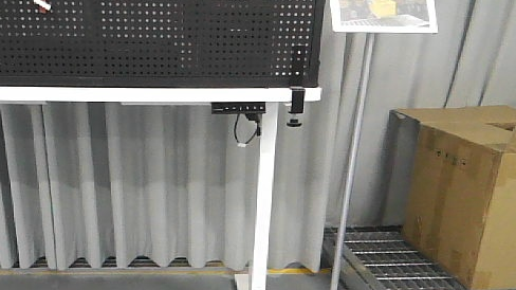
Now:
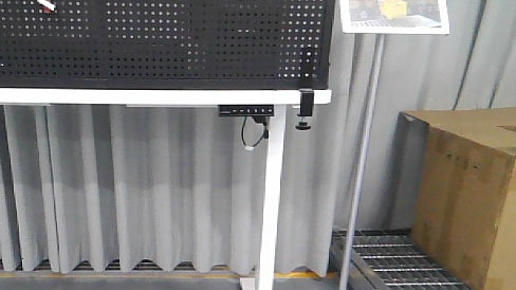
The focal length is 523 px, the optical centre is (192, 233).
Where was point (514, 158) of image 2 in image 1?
[501, 154]
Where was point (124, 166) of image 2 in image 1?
[119, 164]
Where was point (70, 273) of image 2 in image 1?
[66, 270]
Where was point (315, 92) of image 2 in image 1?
[306, 90]
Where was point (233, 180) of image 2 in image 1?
[227, 177]
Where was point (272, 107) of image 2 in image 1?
[263, 104]
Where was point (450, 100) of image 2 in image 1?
[441, 98]
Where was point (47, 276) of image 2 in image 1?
[43, 273]
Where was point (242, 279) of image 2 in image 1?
[236, 275]
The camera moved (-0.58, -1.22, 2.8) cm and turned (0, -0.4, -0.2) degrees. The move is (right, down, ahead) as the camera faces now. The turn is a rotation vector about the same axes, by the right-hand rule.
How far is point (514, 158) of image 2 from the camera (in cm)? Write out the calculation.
In image 1: (501, 154)
Lens distortion: small
With the camera's turn undone = (501, 154) rotated by (0, 0.4, 0.2) degrees = (506, 155)
Shift in x = 506 − 514 = -8 px, too small to triangulate
Estimated depth ≈ 145.8 cm
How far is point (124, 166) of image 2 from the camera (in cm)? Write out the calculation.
In image 1: (119, 164)
Lens distortion: small
With the camera's turn undone = (119, 164) rotated by (0, 0.4, 0.2) degrees = (123, 164)
Shift in y = 164 − 166 = -2 px, too small to triangulate
Estimated depth ≈ 196.1 cm
